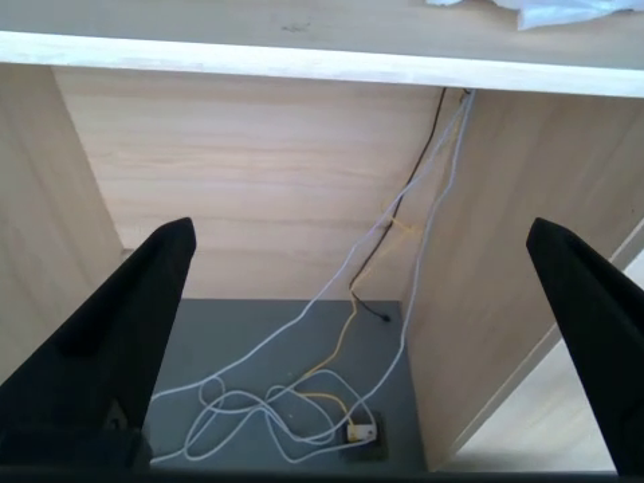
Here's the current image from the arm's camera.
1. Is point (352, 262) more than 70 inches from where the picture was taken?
nope
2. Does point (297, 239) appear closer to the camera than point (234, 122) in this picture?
nope
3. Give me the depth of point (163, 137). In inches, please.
The distance between the lens and point (163, 137) is 36.6 inches.
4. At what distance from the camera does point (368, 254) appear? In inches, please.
Looking through the camera, point (368, 254) is about 47.2 inches away.
